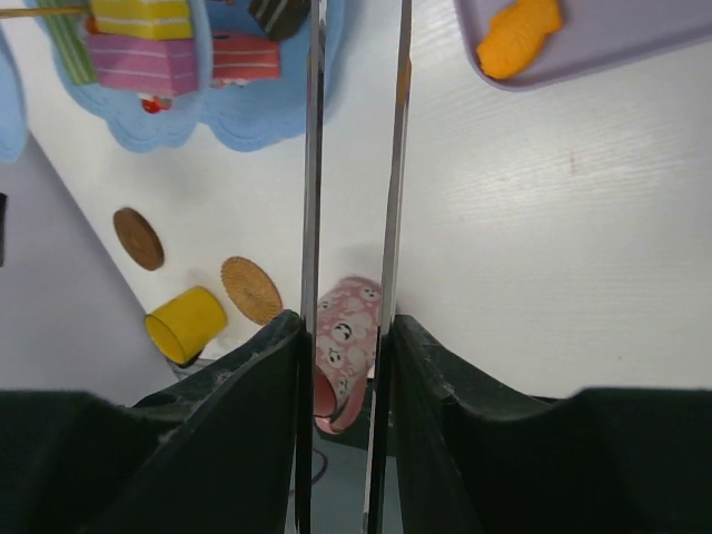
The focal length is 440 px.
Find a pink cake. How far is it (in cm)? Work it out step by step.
Position in the image: (129, 63)
Endpoints: (141, 91), (143, 39)
Apparent size = sqrt((143 - 141)^2 + (91 - 39)^2) = 52 px
Actual size ≈ 3.3 cm
Depth = focal length * actual size / apparent size = 440 * 3.3 / 52 = 27.9 cm
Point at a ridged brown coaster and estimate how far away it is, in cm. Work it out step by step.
Position in the image: (139, 239)
Endpoints: (121, 210), (156, 268)
Apparent size = sqrt((156 - 121)^2 + (268 - 210)^2) = 68 px
Actual size ≈ 10.4 cm
Depth = focal length * actual size / apparent size = 440 * 10.4 / 68 = 67.3 cm
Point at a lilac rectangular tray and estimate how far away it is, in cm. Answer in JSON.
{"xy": [606, 33], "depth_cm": 24.0}
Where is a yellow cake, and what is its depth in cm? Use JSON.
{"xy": [145, 19], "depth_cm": 25.3}
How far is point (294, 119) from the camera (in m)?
0.38
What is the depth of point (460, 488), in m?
0.06
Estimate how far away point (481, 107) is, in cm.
30.2
